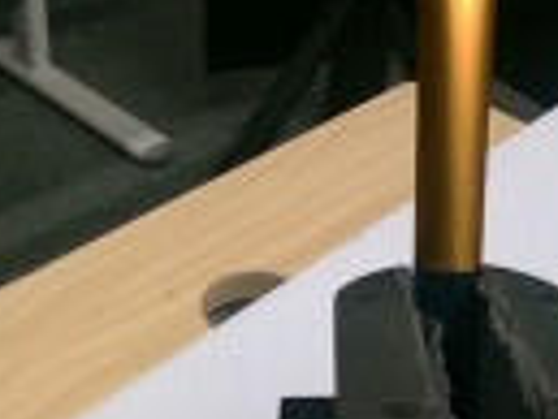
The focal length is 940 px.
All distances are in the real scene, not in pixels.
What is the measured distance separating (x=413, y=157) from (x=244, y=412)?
0.23 metres

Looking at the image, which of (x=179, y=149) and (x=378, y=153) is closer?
(x=378, y=153)

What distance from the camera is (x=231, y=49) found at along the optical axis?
1656 millimetres

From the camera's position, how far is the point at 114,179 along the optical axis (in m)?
1.65

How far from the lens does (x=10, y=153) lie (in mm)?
1693

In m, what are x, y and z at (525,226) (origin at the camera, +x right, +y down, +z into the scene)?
(0.124, 0.009, 0.464)

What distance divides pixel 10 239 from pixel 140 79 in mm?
535

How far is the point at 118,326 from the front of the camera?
421 millimetres

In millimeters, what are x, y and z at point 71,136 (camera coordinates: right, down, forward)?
(-369, -129, 1747)

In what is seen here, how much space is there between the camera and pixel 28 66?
6.066 feet

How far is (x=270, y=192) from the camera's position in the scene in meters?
0.51

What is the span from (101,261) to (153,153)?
4.063ft

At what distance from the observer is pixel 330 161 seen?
536mm

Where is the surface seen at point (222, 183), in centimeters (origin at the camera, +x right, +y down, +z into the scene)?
(-2.9, -1.3, 51.6)

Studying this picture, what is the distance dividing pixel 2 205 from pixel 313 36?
0.58 m

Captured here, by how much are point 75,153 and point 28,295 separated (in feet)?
4.27

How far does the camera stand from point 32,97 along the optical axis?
184.3 cm

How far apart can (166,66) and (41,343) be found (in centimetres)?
159.8

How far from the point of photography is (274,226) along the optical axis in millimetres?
486
